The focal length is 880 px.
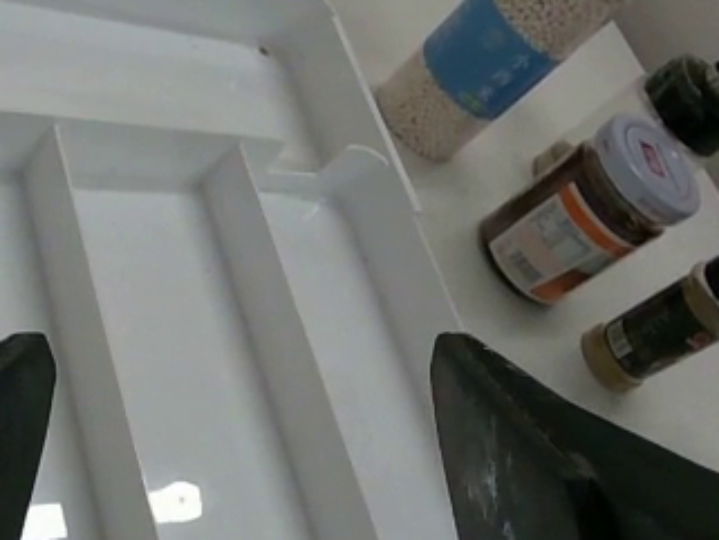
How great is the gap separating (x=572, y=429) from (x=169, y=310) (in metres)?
0.247

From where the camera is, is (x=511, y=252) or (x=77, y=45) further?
(x=511, y=252)

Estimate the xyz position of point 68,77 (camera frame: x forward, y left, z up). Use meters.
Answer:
(0.359, 0.124, 0.082)

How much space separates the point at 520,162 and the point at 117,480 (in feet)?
1.223

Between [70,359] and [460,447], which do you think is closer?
[460,447]

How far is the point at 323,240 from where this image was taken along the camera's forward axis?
40.2 cm

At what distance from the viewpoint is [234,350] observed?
0.337 meters

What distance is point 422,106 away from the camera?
0.476 m

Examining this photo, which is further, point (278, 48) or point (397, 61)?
point (397, 61)

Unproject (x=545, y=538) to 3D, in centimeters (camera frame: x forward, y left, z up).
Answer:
(9.1, -1.9, -2.7)

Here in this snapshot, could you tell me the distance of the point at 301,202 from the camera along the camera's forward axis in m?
0.407

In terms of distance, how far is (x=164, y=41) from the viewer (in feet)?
1.344

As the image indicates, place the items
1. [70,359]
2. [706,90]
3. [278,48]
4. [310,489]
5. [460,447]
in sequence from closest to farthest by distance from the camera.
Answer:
[460,447] → [70,359] → [310,489] → [278,48] → [706,90]

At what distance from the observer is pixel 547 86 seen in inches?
25.61

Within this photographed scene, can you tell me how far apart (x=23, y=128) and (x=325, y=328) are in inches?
5.93

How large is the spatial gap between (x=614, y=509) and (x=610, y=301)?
482 mm

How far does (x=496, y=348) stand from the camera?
447mm

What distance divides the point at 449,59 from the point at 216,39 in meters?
0.121

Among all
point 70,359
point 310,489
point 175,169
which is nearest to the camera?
point 70,359

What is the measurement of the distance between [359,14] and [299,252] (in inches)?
8.49

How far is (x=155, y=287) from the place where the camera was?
1.080ft

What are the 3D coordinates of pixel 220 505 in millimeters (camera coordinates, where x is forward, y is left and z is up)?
(299, 48, -81)

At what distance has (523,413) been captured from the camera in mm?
105
